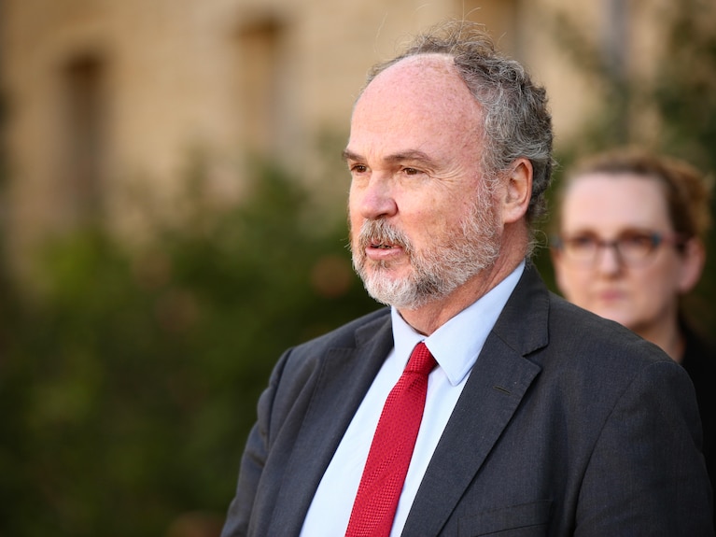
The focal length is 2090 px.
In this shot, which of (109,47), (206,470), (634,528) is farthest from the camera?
(109,47)

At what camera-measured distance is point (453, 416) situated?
4.33 meters

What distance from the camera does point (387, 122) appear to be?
15.0 ft

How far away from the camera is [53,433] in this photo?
14609 mm

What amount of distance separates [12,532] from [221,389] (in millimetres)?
2737

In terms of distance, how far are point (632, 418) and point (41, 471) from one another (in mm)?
11217

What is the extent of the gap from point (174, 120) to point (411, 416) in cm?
1940

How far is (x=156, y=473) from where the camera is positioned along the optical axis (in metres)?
13.3

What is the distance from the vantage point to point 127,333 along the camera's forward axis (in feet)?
47.6

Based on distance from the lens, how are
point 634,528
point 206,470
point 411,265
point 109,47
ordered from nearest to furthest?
point 634,528, point 411,265, point 206,470, point 109,47

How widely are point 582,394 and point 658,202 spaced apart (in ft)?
8.82

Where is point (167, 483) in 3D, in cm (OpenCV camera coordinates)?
(-121, 136, 1324)

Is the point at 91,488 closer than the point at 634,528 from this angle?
No

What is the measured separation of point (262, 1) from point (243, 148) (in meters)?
4.96

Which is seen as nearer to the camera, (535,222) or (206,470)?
(535,222)

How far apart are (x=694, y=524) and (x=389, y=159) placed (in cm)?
109

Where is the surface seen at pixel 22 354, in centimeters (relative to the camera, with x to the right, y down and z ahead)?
(-255, 65, 1592)

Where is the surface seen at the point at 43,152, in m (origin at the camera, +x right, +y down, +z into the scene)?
(-4.36, -1.61, 29.00)

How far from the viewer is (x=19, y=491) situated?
47.5 ft

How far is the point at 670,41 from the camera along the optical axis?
1014 cm

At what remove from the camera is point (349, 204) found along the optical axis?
191 inches

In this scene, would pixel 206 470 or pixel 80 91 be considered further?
pixel 80 91

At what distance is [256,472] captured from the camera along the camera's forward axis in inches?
203
